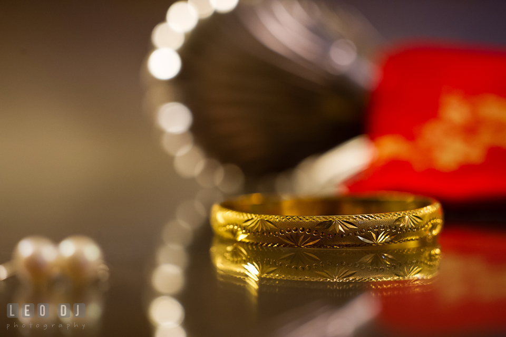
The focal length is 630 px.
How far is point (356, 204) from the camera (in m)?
0.22
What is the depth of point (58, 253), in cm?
16.4
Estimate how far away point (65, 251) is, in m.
0.16
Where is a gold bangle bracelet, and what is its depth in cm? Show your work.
Position in the image: (328, 220)
Edge pixels: (211, 221), (441, 218)
Span in pixels = √((441 - 211)² + (221 - 218)²) = 230 px
True span ≈ 6.5 cm
Distance = focal length × true span / span in pixels = 630 × 6.5 / 230 = 17.8 cm
